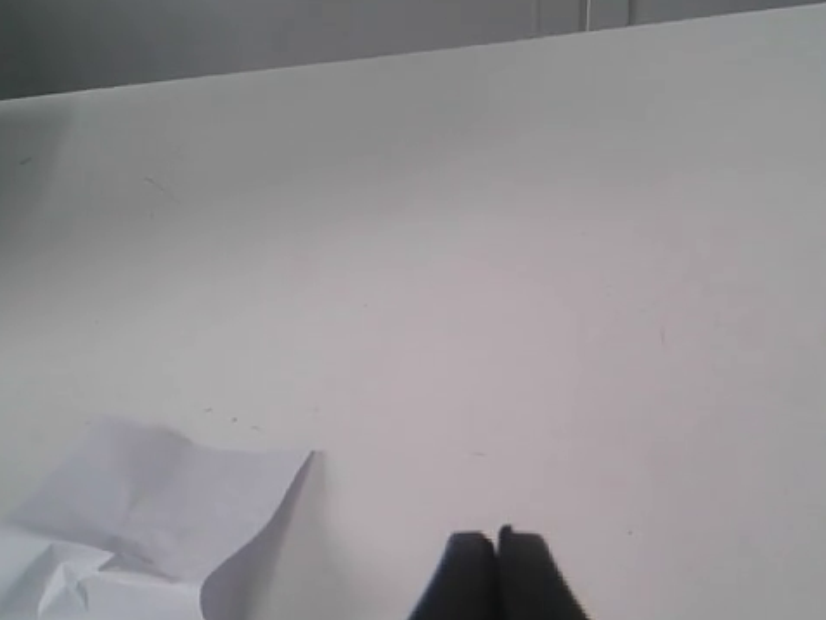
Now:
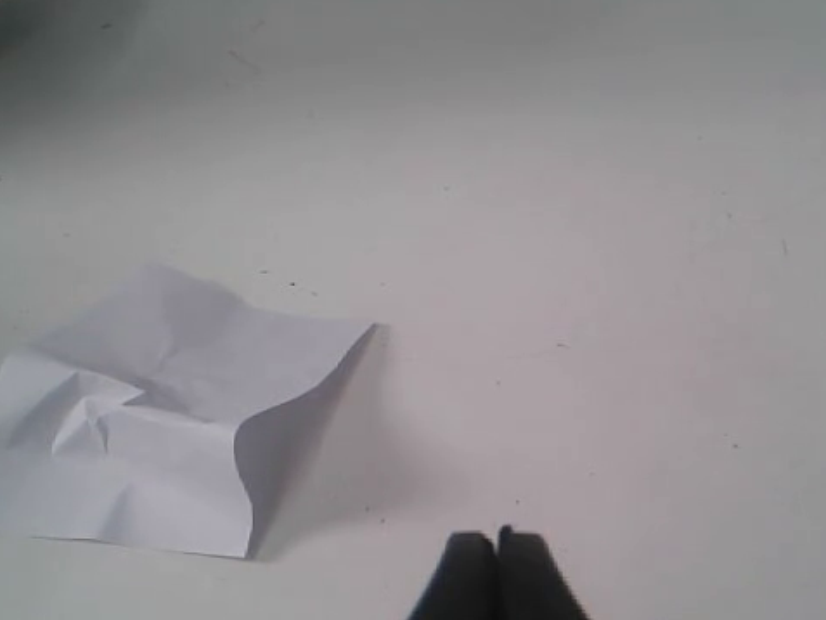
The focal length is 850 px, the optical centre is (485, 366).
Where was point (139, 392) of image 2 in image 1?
[110, 555]
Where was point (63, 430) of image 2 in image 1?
[45, 595]
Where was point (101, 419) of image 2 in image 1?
[79, 583]
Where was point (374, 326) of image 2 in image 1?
[312, 454]
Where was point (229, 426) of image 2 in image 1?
[194, 584]
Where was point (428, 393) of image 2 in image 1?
[364, 515]
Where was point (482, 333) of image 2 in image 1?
[405, 449]
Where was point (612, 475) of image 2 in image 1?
hidden
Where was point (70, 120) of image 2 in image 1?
[5, 269]
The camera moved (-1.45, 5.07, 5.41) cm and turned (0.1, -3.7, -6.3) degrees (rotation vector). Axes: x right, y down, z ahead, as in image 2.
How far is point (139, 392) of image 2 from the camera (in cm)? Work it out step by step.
Match in image 1: (110, 555)
Lens distortion: small
Corrected for the turn = (110, 555) rotated by (-0.1, 3.7, 6.3) degrees = (156, 513)
Parallax in y = 513 − 392 = 121 px
Pixels from centre = 513 − 366 = 147 px
Depth = (focal length × move down − pixels from centre × move ahead) ÷ parallax = (850 × 5.07 − 147 × 5.41) ÷ 121 = (4309.5 − 795.27) ÷ 121 = 3514.23 ÷ 121 = 29.0 cm
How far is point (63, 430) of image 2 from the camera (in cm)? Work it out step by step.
Match in image 1: (45, 595)
Lens distortion: small
Corrected for the turn = (45, 595) rotated by (-0.1, 3.7, 6.3) degrees = (91, 544)
Parallax in y = 544 − 430 = 114 px
Pixels from centre = 544 − 366 = 178 px
Depth = (focal length × move down − pixels from centre × move ahead) ÷ parallax = (850 × 5.07 − 178 × 5.41) ÷ 114 = (4309.5 − 962.98) ÷ 114 = 3346.52 ÷ 114 = 29.4 cm
